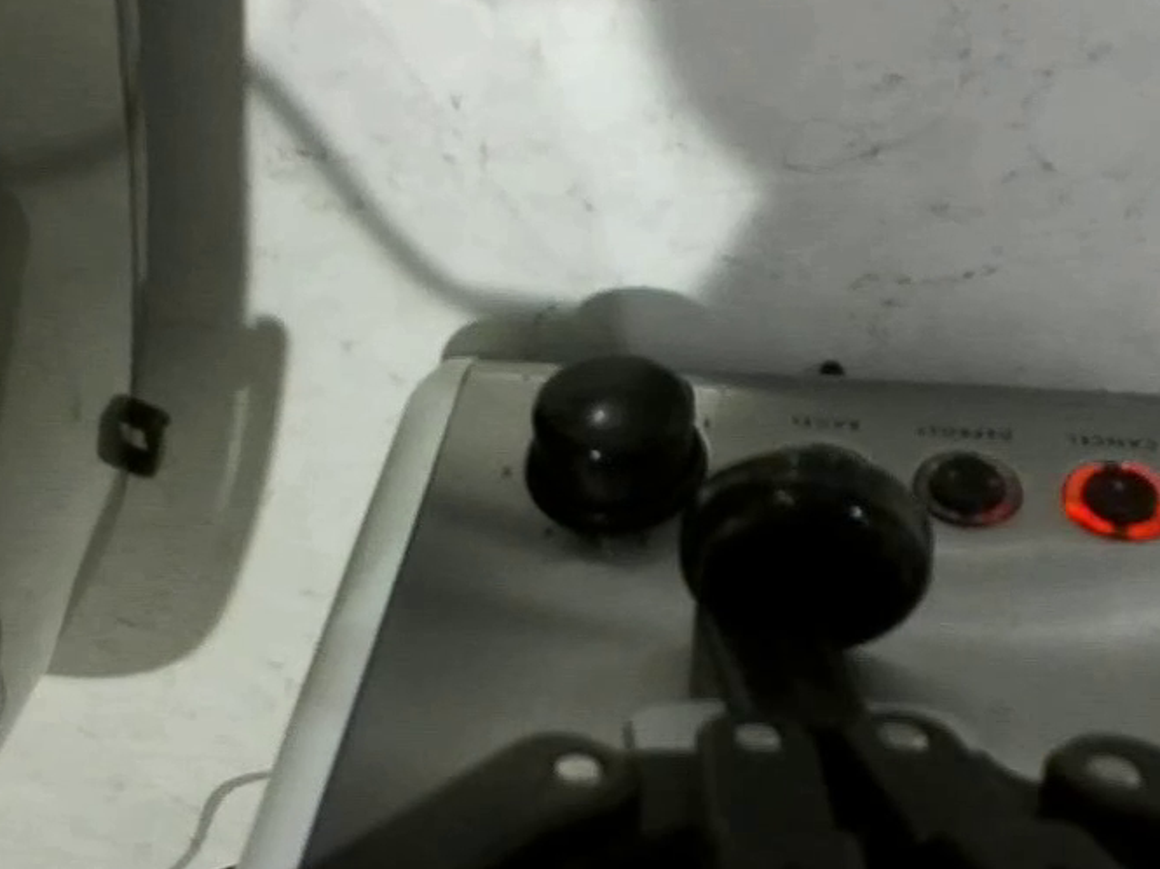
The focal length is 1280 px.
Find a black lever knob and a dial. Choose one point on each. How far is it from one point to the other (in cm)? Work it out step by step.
Black lever knob: at (810, 547), depth ≈ 16.4 cm
Dial: at (618, 437), depth ≈ 19.8 cm
Offset in the image plane ≈ 2.8 cm
Depth offset = 19.8 - 16.4 = 3.4 cm
Distance = √(offset in the image plane² + depth offset²) = √(2.8² + 3.4²) = 4.4 cm
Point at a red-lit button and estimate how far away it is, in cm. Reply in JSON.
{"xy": [1119, 501], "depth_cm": 19.5}
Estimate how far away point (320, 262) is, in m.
0.258
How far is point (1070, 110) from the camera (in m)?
0.201
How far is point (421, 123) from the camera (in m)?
0.228
